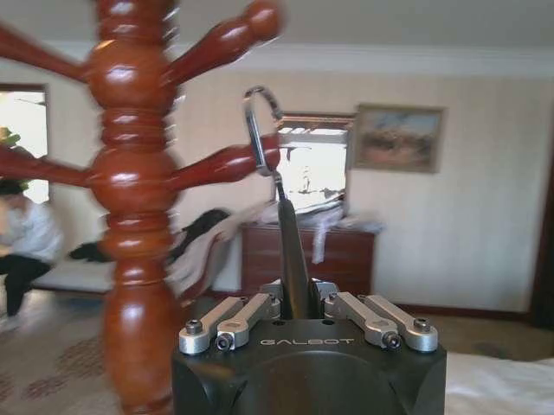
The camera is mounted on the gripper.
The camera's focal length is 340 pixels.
(1) Is the separation between the surface at (328,249) and the camera under 2m?
Solution: no
(2) In the actual world, the surface at (328,249) is how far from the surface at (389,90), in m?
Solution: 1.59m
(3) Checking: how far is the surface at (136,284) from my camera right now, in m?
Solution: 0.33m
(4) The surface at (369,132) vs the surface at (76,392): is the first one nearer the camera?
Solution: no
(5) Camera-to-surface at (389,90) range, in m?
Solution: 3.16m
(6) what depth is the surface at (464,306) at
Use m.
Solution: 3.33m
